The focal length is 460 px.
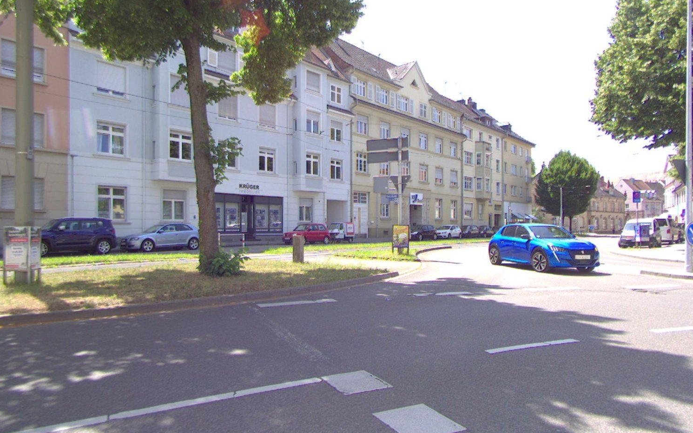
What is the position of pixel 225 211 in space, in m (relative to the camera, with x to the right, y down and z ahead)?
(-8.38, -0.36, 31.13)

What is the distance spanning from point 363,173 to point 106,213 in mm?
23759

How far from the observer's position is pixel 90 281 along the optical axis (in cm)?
828

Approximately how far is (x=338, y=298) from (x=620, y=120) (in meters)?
21.2

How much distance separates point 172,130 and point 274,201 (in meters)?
8.88

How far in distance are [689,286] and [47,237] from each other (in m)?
21.7

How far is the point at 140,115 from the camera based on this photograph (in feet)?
85.5

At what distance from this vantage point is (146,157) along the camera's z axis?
2634 cm

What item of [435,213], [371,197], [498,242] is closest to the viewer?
[498,242]

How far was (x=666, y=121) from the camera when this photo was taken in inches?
935

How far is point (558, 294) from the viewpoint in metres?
9.20

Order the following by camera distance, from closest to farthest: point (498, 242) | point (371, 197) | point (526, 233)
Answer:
point (526, 233), point (498, 242), point (371, 197)

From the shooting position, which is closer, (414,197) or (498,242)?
(498,242)

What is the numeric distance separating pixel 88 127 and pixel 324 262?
1847cm

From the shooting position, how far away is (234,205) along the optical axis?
104 ft

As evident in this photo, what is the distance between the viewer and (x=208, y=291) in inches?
303

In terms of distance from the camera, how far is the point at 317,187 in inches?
1495

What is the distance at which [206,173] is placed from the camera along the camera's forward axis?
1072cm

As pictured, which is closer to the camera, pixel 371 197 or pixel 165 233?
pixel 165 233

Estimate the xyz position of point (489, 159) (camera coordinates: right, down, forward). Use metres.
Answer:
(20.11, -7.74, 66.02)

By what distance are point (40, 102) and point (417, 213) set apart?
123 ft

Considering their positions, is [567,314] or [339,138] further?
[339,138]

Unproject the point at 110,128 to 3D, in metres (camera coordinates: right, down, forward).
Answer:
(-13.20, -4.74, 24.88)
